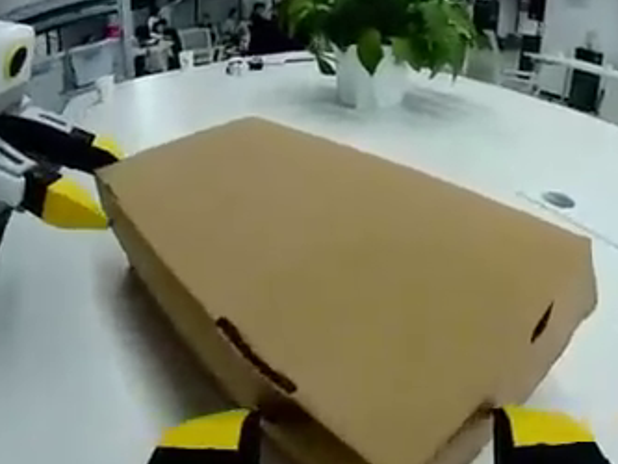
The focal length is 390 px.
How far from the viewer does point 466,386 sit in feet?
0.309

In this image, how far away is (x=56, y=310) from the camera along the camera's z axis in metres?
0.274

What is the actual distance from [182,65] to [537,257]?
1.677 m

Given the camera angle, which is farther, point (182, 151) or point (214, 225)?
point (182, 151)

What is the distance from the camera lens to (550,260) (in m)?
0.135

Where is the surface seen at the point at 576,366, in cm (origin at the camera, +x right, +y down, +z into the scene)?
(16.5, 8.6, 19.3)

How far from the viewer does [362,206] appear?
179 millimetres

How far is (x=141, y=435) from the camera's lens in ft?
0.601

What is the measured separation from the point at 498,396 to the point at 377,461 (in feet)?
0.150

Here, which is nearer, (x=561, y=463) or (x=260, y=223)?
(x=561, y=463)

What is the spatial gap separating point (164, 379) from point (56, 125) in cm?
21.6

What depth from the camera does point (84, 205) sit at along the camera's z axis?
0.728 ft

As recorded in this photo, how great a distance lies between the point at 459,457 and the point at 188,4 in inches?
281.93

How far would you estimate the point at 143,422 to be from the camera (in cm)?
19.1

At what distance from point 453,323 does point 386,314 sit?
0.071ft

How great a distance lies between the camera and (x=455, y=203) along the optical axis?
0.176 m

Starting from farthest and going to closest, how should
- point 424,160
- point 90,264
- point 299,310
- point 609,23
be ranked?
point 609,23 > point 424,160 > point 90,264 > point 299,310

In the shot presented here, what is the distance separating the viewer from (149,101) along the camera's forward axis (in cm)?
97.9

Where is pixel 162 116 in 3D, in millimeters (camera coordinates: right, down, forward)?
(-331, -253, 799)

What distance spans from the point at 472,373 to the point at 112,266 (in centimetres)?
32.0

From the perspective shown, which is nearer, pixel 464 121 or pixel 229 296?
pixel 229 296

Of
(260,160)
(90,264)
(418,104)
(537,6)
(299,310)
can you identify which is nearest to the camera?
(299,310)

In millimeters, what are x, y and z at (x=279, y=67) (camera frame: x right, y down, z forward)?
(-119, -572, 1287)
